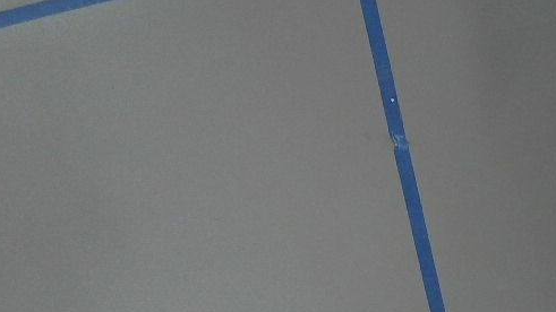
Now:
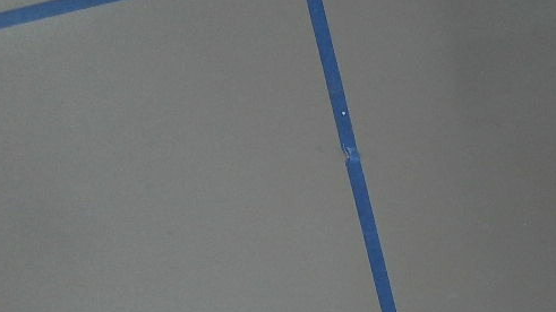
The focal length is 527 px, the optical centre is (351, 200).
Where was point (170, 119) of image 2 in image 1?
[219, 105]
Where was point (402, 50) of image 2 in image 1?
[454, 35]
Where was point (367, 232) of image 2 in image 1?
[414, 221]
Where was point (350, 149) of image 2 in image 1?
[398, 137]
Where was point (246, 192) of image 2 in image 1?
[293, 180]
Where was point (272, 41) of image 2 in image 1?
[321, 26]
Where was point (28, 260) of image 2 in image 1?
[81, 244]
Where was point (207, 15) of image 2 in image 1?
[256, 0]
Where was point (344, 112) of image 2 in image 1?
[393, 99]
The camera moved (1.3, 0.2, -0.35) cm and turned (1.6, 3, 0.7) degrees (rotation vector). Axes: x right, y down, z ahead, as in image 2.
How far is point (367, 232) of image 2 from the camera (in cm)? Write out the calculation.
Match in image 1: (414, 221)
Lens distortion: small
With the camera's turn undone = (414, 221) rotated by (-1.6, -3, -0.7) degrees = (387, 235)
Disparity in x = 387 - 367 = 20 px
Pixels from centre = 387 - 351 = 36 px
Depth = (focal length * move right - pixels from centre * move ahead) / disparity = (527 * 1.3 - 36 * (-0.35)) / 20 = (685.1 - (-12.6)) / 20 = 697.7 / 20 = 34.9 cm
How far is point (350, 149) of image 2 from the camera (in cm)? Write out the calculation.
Match in image 1: (398, 137)
Lens distortion: small
With the camera's turn undone = (398, 137) rotated by (-1.6, -3, -0.7) degrees = (370, 152)
Disparity in x = 370 - 350 = 20 px
Pixels from centre = 370 - 351 = 19 px
Depth = (focal length * move right - pixels from centre * move ahead) / disparity = (527 * 1.3 - 19 * (-0.35)) / 20 = (685.1 - (-6.65)) / 20 = 691.75 / 20 = 34.6 cm
